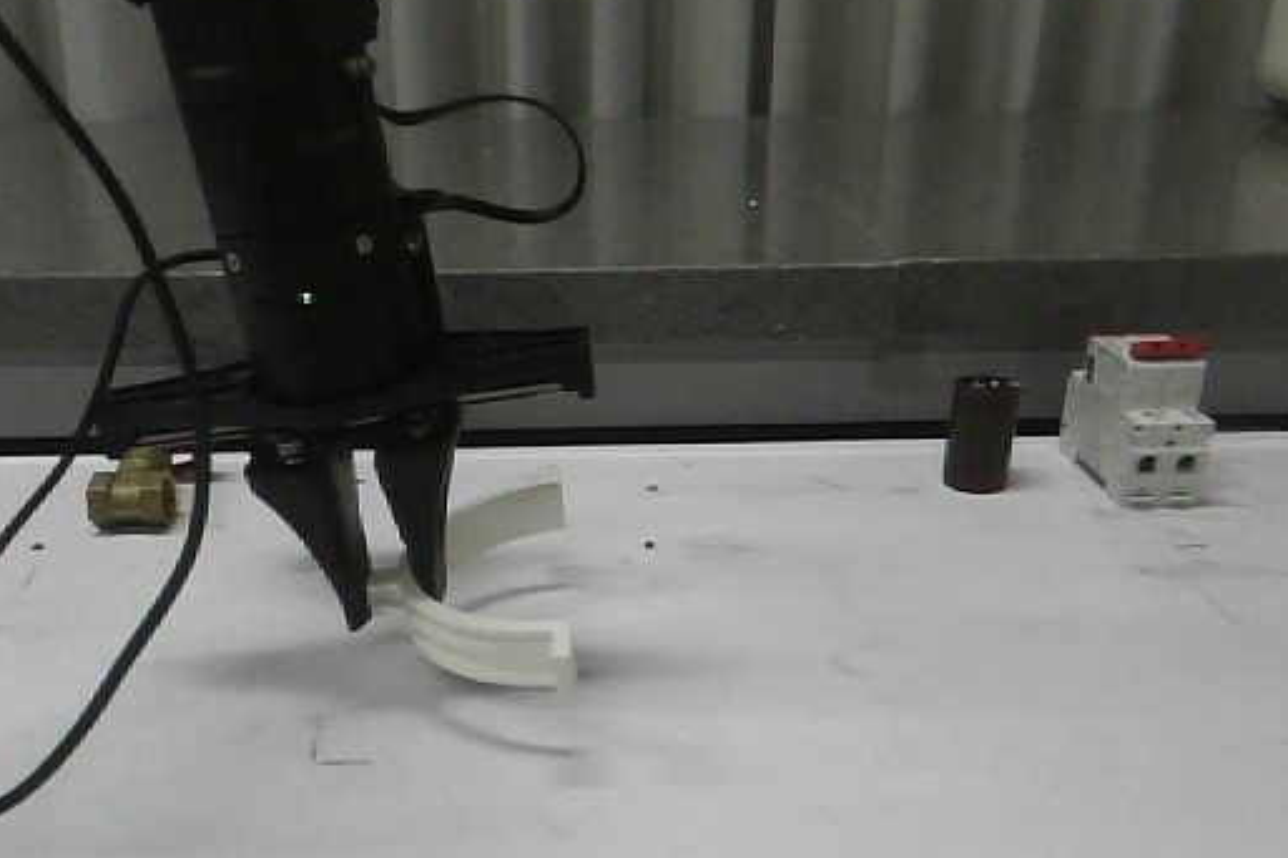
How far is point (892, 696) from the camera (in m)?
0.435
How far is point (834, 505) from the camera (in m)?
0.585
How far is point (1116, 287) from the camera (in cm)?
62.2
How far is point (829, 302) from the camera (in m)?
0.619
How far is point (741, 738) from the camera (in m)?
0.412
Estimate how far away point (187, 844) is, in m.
0.366
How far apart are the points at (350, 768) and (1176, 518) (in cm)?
39.3
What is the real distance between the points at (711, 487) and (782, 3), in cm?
75.9
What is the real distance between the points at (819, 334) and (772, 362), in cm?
3.4
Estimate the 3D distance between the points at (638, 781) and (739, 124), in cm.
95.5
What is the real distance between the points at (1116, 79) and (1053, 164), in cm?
10.3
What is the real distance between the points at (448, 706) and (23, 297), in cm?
35.2
